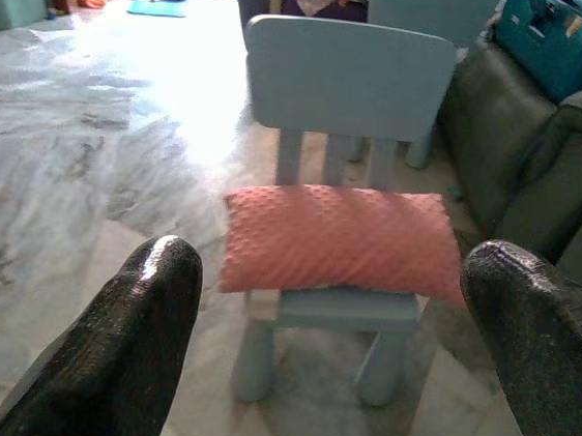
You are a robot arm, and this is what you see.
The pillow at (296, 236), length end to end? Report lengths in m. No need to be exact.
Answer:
0.41 metres, roughly.
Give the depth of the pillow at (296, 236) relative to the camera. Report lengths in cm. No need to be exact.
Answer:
The pillow at (296, 236) sits about 71 centimetres away.
